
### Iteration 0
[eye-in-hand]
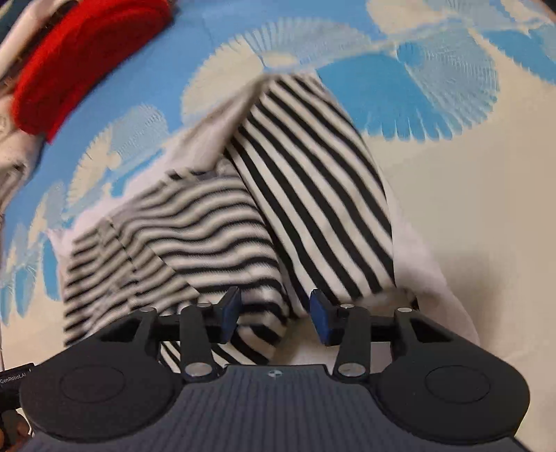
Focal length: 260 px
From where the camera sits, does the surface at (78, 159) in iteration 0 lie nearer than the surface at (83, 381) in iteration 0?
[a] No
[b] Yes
[a]
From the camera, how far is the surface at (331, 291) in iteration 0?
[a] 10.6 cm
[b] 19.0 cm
[b]

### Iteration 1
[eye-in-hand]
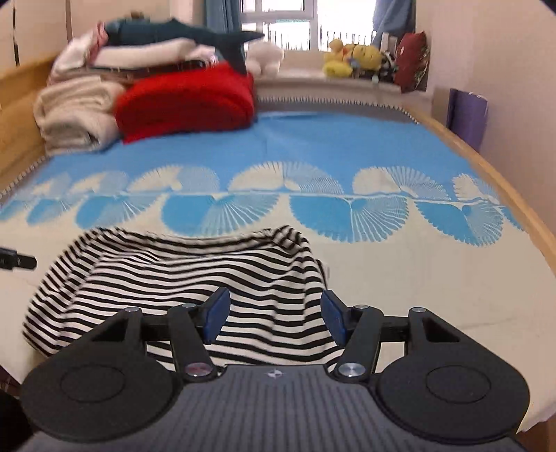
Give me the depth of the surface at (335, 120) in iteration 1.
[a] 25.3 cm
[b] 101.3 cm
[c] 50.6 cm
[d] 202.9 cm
[b]
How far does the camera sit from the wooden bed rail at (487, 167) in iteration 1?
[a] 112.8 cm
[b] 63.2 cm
[b]
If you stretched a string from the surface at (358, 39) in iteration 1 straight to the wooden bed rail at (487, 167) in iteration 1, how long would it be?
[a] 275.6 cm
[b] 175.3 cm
[b]
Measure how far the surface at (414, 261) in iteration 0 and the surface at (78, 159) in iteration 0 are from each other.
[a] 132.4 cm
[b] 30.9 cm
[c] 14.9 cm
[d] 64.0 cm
[d]
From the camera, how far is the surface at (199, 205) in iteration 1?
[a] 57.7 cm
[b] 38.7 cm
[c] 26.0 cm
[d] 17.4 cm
[a]
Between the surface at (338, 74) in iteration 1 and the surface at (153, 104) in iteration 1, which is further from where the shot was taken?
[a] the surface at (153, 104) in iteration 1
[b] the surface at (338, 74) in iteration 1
[b]
